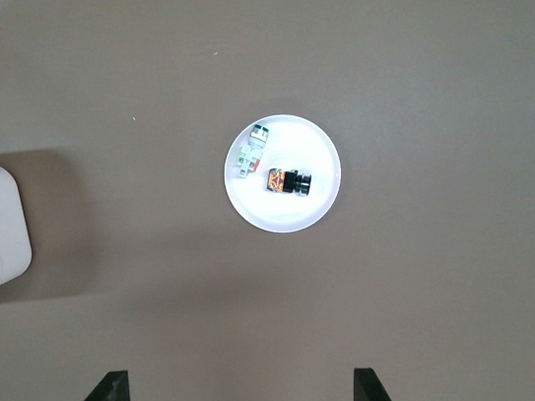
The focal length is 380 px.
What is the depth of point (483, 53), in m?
0.570
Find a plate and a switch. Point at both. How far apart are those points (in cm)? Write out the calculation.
Plate: pixel (274, 218), depth ≈ 62.7 cm
Switch: pixel (289, 181), depth ≈ 59.3 cm
Offset in the image plane ≈ 5.9 cm
Depth offset = 62.7 - 59.3 = 3.4 cm
Distance = √(offset in the image plane² + depth offset²) = √(5.9² + 3.4²) = 6.8 cm
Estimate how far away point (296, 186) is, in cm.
59.5
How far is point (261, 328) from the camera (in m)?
0.664
